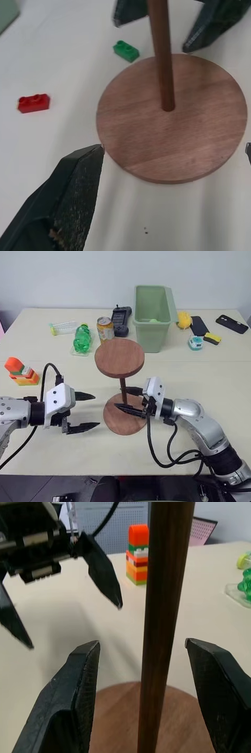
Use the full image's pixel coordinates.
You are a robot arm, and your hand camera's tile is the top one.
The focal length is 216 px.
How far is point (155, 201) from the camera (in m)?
0.175
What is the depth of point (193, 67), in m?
0.224
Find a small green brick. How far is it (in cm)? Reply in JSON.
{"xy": [126, 50], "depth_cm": 25.0}
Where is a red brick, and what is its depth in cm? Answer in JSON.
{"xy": [34, 102], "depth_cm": 23.1}
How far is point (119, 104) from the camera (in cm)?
21.3
